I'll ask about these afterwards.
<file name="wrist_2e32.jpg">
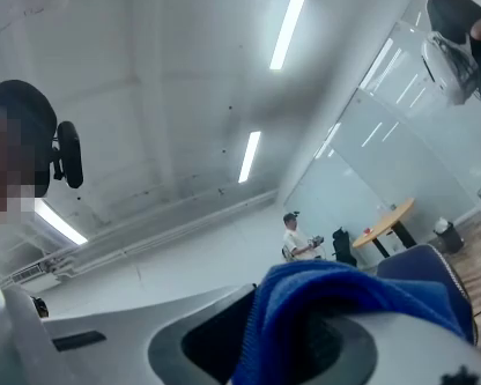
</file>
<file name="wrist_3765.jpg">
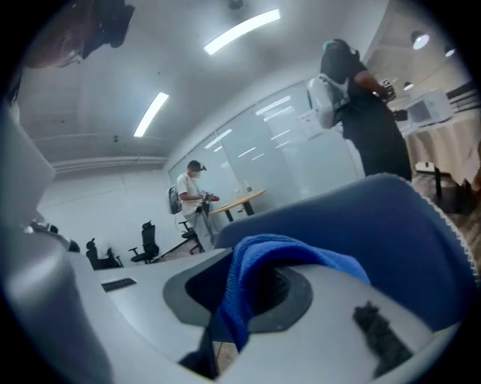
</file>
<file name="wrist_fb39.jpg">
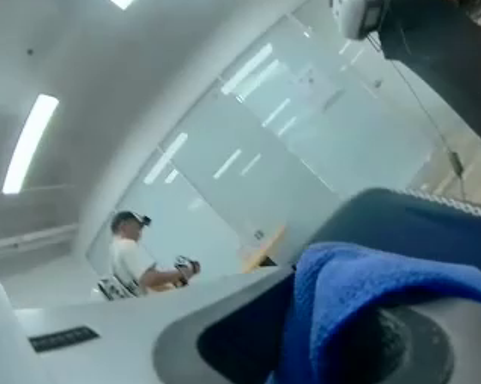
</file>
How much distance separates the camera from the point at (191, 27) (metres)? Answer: 2.49m
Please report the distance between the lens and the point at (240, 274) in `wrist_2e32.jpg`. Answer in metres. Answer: 3.54m
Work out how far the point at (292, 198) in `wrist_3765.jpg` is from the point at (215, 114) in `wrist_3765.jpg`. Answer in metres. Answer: 2.52m
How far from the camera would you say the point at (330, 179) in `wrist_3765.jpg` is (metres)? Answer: 1.72m
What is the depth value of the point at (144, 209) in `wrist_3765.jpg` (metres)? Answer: 2.49m
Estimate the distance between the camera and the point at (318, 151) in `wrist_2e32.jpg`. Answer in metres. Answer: 3.04m
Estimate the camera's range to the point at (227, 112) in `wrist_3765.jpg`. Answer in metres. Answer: 2.22m
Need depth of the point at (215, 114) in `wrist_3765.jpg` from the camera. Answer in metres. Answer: 2.32m
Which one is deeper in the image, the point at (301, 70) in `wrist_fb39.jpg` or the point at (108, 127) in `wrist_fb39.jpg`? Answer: the point at (108, 127) in `wrist_fb39.jpg`
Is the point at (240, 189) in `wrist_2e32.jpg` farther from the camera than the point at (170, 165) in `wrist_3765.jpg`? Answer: yes
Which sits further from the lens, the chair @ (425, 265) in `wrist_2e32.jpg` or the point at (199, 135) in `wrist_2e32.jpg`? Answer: the point at (199, 135) in `wrist_2e32.jpg`
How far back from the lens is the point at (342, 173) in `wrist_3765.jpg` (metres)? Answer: 1.61m
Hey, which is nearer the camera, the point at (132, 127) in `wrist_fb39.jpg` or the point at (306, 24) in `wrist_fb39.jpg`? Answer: the point at (306, 24) in `wrist_fb39.jpg`
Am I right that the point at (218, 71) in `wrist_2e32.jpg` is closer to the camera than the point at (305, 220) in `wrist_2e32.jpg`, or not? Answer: yes
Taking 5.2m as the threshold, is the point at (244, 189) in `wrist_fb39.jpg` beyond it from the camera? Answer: no
